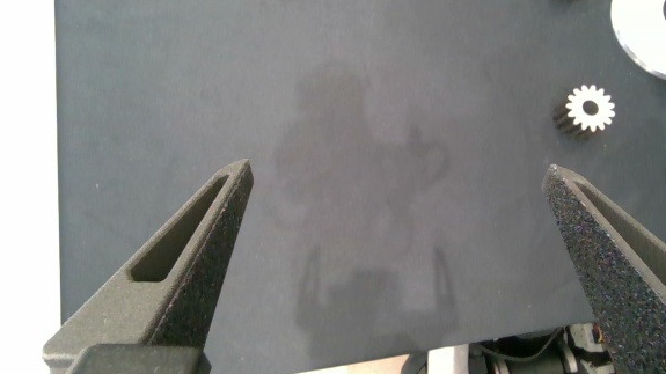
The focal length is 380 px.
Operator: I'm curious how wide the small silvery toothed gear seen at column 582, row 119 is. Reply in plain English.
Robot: Approximately 44mm.
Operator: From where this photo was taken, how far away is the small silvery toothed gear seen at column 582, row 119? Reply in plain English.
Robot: It's roughly 322mm from the lens.
